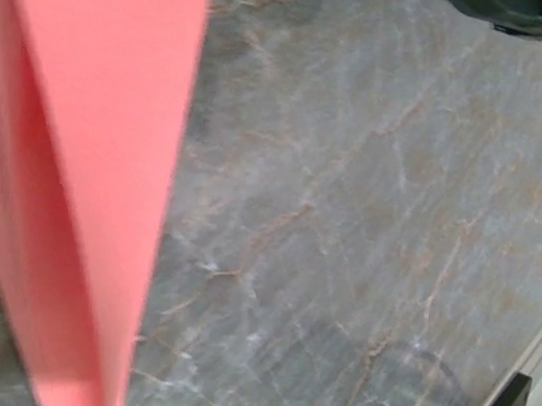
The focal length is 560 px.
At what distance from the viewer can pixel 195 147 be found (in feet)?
0.38

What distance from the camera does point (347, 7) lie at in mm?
144

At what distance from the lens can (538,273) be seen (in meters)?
0.40

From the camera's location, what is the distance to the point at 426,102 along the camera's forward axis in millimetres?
192

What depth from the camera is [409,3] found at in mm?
167

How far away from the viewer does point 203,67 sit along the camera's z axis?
0.365 feet

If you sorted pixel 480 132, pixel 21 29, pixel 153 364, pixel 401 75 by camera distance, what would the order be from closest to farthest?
pixel 21 29, pixel 153 364, pixel 401 75, pixel 480 132

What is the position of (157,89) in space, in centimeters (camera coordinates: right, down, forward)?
(-2.0, -2.0, 9.6)

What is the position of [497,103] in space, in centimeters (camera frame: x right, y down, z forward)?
(9.2, -4.0, 24.4)

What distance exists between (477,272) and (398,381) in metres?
0.08

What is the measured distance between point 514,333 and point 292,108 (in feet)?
1.05

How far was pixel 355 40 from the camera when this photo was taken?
0.15m

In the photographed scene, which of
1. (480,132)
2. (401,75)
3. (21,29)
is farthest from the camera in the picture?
(480,132)

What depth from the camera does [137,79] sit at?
0.09 meters

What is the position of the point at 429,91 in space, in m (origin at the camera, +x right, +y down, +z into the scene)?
(0.051, -0.036, 0.192)

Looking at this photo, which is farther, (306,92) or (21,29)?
(306,92)

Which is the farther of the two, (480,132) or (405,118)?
(480,132)

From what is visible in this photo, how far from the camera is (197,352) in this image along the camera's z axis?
132 millimetres

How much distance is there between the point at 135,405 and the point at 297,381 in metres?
0.07

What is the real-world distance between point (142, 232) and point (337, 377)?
0.396 feet

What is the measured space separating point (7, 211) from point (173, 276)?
43 mm

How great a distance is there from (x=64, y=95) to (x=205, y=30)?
36 mm

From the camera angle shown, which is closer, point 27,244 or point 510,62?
point 27,244
